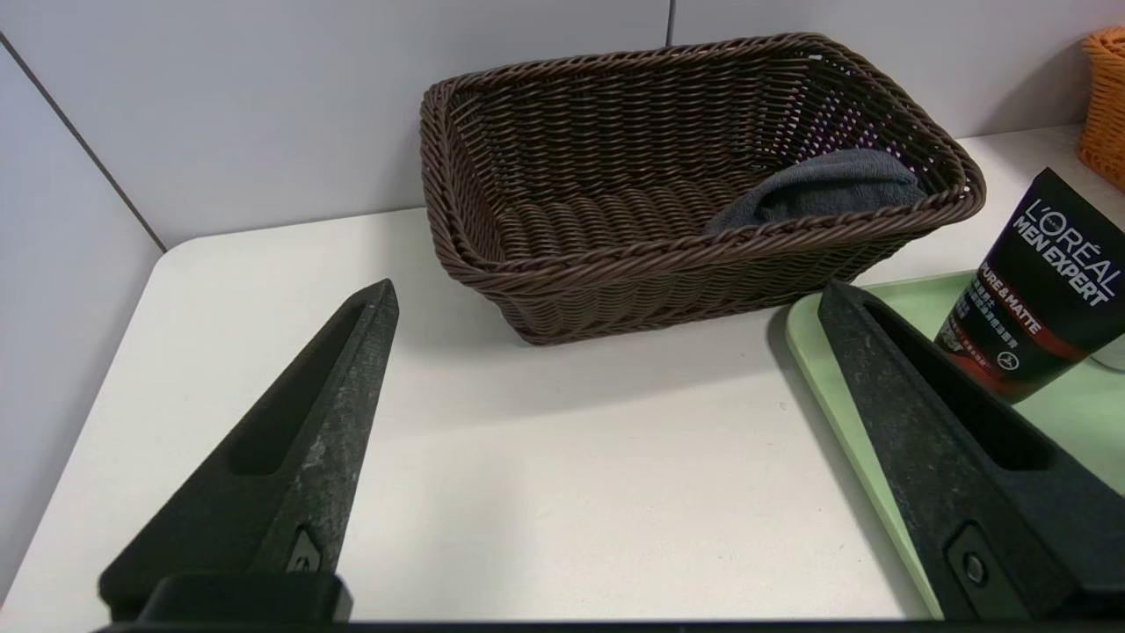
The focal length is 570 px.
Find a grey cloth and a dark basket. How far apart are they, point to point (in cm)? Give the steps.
Grey cloth: at (818, 184), depth: about 32.0 cm
Dark basket: at (616, 280), depth: about 27.4 cm
Offset across the image: about 13.3 cm
Depth offset = 32.0 - 27.4 = 4.6 cm
Straight-line distance = sqrt(offset across the image^2 + depth offset^2) = sqrt(13.3^2 + 4.6^2) = 14.1 cm
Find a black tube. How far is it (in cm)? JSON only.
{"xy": [1037, 280], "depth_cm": 25.3}
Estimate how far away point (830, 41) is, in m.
0.396
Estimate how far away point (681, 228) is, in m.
0.415
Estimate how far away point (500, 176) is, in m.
0.423
